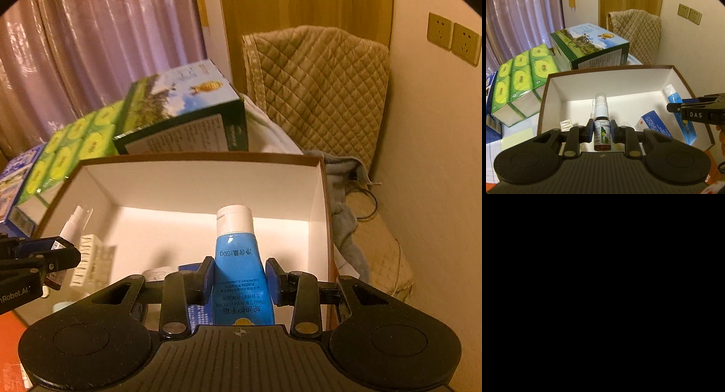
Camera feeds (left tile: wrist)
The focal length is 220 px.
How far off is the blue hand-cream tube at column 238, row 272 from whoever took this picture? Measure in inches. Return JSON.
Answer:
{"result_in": 4.9}
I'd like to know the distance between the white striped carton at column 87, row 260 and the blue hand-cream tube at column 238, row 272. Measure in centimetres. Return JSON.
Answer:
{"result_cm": 25.1}
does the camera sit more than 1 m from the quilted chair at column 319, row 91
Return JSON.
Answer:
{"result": false}
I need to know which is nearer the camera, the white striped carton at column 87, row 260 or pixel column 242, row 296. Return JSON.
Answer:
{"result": "pixel column 242, row 296"}
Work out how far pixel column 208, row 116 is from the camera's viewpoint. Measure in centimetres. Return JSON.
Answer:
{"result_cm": 30.9}
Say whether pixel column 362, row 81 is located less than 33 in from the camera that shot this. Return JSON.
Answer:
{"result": true}
